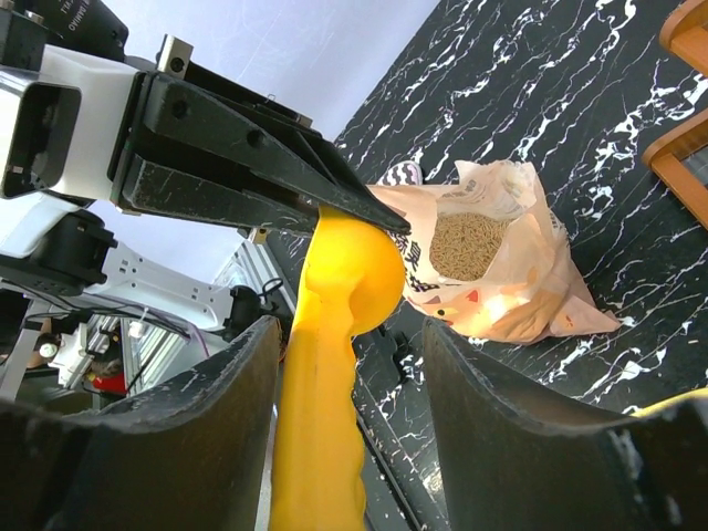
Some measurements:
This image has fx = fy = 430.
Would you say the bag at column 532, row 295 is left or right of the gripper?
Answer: right
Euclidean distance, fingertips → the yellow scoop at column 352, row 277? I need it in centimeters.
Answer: 3.6
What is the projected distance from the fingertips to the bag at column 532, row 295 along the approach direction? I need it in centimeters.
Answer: 14.8
